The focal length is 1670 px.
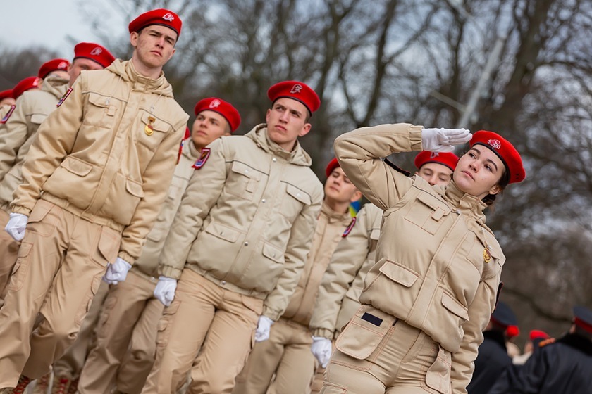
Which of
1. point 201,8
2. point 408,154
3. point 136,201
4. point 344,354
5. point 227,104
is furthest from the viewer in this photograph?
point 201,8

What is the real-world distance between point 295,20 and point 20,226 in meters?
45.7

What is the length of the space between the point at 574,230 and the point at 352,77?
30.7ft

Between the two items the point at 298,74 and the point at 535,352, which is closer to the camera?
the point at 535,352

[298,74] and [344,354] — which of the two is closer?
[344,354]

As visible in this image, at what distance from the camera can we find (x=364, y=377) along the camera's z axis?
9.82 metres

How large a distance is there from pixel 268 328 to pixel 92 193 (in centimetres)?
237

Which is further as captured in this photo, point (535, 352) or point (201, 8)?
point (201, 8)

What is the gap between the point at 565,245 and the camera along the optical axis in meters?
53.5

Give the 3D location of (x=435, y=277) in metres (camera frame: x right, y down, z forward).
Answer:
(0.85, 0.49, 10.12)

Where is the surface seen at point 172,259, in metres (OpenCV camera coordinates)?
(-0.94, 0.48, 12.72)

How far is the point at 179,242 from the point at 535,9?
34812mm

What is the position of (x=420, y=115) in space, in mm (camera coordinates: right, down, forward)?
(3626, -2373, 48594)

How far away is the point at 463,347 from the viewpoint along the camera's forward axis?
35.5ft

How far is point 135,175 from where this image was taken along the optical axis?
12187mm

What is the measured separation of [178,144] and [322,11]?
4311 centimetres

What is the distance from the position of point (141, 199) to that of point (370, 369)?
310 cm

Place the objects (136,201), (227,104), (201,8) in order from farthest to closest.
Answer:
(201,8) > (227,104) > (136,201)

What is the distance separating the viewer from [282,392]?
15.2 m

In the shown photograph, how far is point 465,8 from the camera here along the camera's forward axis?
153 ft

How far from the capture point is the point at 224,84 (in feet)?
186

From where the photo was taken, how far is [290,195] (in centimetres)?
1358

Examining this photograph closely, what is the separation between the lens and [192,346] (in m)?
12.5
